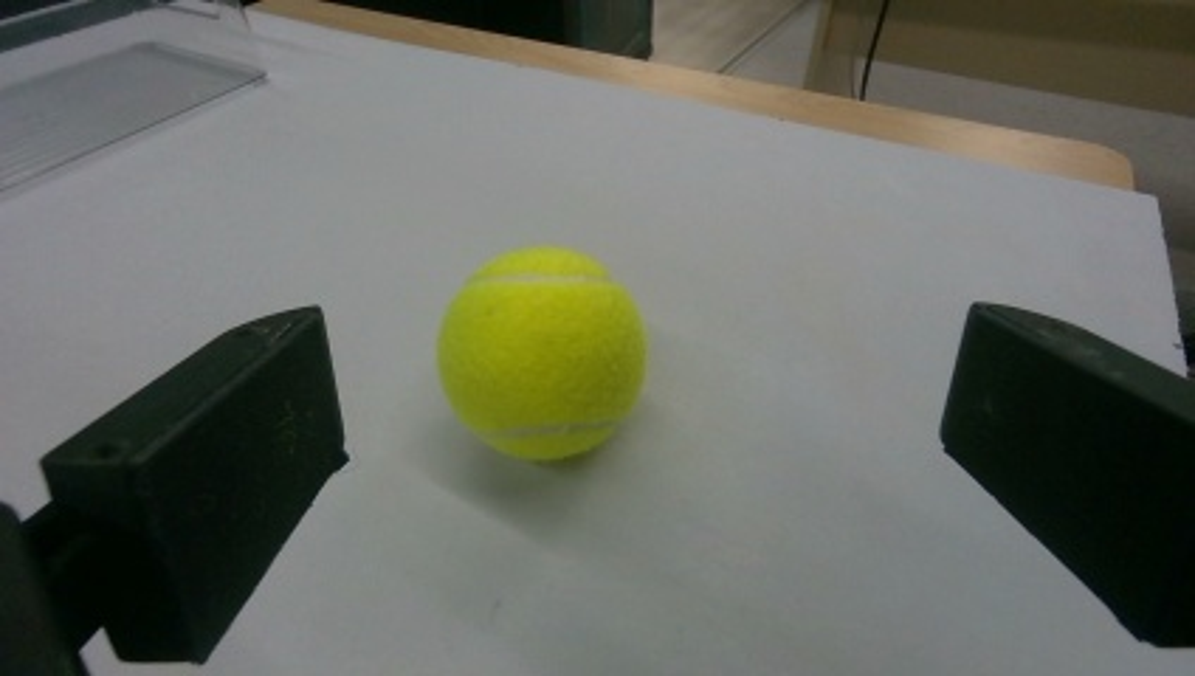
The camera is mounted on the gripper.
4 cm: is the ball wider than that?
yes
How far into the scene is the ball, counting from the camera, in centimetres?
16.8 cm
